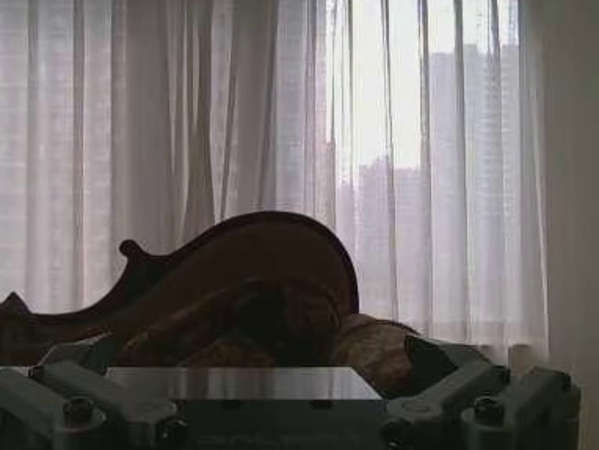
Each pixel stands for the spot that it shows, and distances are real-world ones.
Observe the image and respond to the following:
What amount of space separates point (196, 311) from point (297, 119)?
1.232 m

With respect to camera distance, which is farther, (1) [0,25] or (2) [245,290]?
(1) [0,25]

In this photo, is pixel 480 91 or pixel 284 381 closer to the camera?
pixel 284 381

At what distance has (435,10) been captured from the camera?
292.2cm

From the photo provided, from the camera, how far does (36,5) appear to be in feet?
8.589

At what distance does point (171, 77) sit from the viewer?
2725mm

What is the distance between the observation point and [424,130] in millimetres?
2903

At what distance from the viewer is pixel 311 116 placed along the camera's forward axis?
2.837m

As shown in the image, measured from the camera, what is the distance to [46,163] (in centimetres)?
262.3

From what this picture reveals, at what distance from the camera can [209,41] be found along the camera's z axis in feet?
9.016

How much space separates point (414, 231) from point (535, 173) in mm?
649

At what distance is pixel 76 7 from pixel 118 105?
491mm

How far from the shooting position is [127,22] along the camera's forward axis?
2.691m

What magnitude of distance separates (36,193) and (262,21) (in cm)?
129.6

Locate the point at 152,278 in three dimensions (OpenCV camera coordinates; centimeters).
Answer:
(-51.6, 18.7, 212.2)

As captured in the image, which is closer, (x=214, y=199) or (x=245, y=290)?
(x=245, y=290)

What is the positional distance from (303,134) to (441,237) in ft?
2.601

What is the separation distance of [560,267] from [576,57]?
760mm

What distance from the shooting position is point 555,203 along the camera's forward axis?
240.6 centimetres

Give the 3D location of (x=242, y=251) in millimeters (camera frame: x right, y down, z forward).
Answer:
(-200, 91, 2112)

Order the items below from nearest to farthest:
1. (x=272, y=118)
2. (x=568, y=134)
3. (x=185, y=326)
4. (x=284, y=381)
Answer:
(x=284, y=381) < (x=185, y=326) < (x=568, y=134) < (x=272, y=118)

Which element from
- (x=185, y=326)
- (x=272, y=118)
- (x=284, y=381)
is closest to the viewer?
(x=284, y=381)

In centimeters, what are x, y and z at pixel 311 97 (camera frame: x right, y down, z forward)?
(5.1, -58.9, 283.8)
